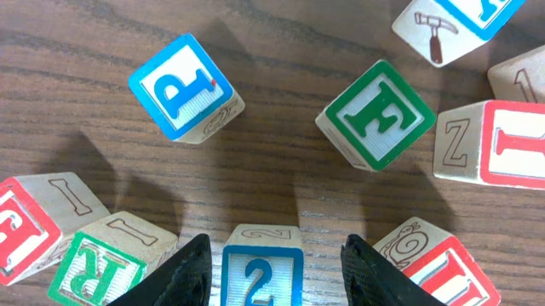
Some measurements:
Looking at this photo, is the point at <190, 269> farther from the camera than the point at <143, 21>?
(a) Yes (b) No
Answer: b
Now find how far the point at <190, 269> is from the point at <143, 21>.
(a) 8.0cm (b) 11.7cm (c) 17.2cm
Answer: b
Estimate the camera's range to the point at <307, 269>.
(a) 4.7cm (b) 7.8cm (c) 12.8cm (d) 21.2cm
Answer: c
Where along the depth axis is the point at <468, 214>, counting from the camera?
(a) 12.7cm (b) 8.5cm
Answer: a
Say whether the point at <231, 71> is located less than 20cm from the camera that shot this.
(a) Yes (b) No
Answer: a
